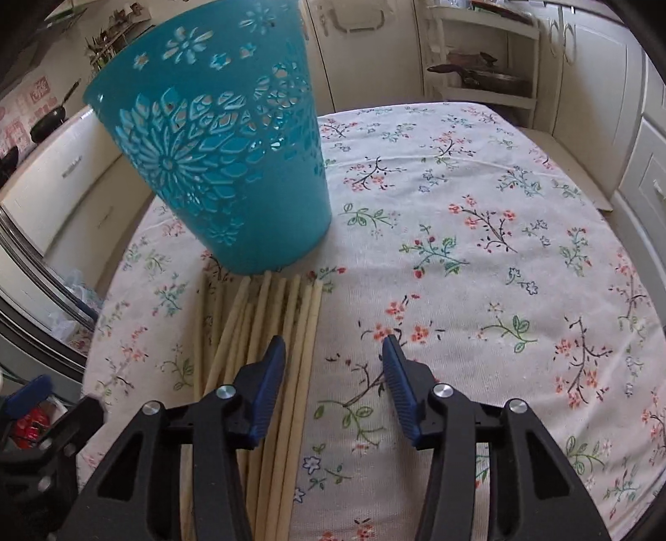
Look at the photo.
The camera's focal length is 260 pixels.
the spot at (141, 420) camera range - 0.053 m
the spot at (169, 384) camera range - 0.133 m
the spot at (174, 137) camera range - 0.082 m
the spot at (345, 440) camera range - 0.100 m
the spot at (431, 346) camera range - 0.120 m
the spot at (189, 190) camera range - 0.107 m
